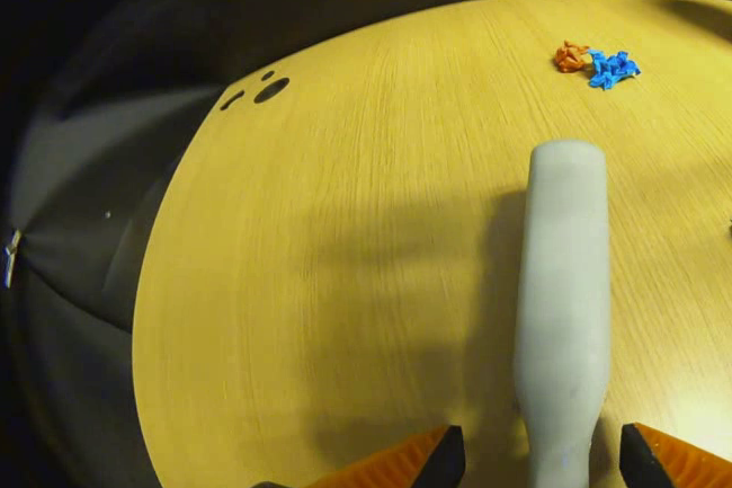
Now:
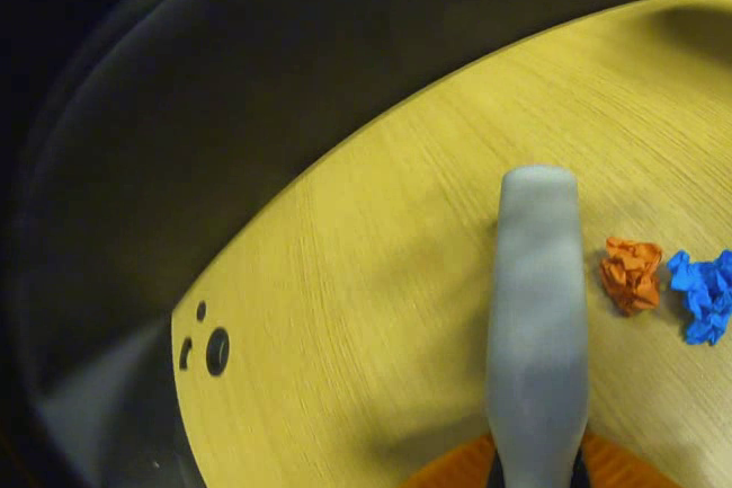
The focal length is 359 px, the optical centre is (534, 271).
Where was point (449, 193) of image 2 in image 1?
[490, 35]
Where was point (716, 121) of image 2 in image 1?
[658, 41]
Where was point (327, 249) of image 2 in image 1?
[400, 47]
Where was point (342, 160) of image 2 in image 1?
[429, 17]
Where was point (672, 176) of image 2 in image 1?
[615, 49]
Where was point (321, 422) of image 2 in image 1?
[342, 113]
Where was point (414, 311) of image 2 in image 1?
[443, 68]
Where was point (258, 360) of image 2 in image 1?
[310, 93]
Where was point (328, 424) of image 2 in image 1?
[346, 113]
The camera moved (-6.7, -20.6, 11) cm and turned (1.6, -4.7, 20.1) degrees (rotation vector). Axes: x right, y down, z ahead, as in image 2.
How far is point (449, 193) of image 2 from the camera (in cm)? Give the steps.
Same point in image 1: (490, 35)
Lens distortion: too large to triangulate
Estimated depth ≈ 23.0 cm
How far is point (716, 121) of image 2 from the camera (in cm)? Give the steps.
Same point in image 1: (658, 41)
Lens distortion: too large to triangulate
Estimated depth ≈ 20.2 cm
